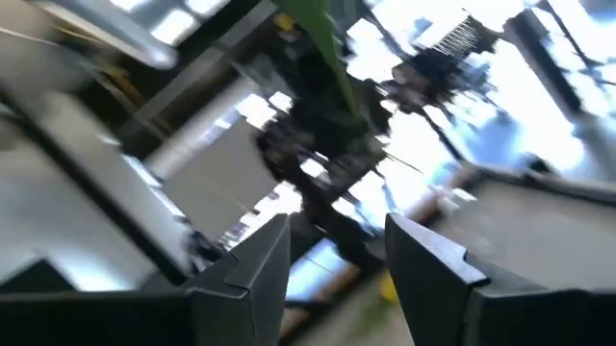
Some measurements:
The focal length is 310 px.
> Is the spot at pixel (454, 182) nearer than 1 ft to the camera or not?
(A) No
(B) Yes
A
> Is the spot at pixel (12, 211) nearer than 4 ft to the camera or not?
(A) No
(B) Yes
A
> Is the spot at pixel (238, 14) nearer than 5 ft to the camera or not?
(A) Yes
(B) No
B
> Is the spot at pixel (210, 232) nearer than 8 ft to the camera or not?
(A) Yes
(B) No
B
